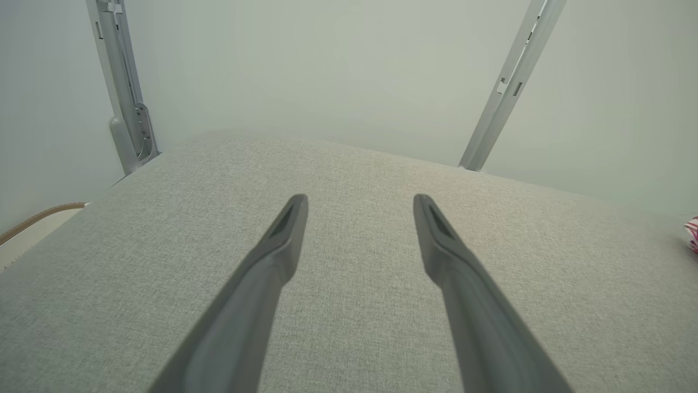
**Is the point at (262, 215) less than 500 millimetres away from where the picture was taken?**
Yes.

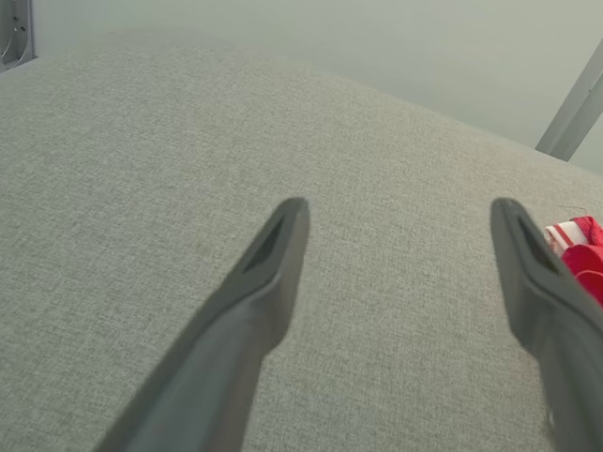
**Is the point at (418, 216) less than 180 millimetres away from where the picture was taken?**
No.

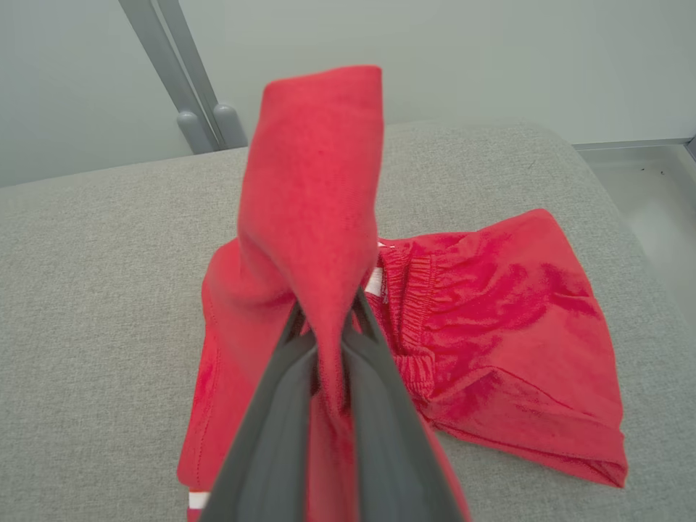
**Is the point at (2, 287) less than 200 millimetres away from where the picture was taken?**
No.

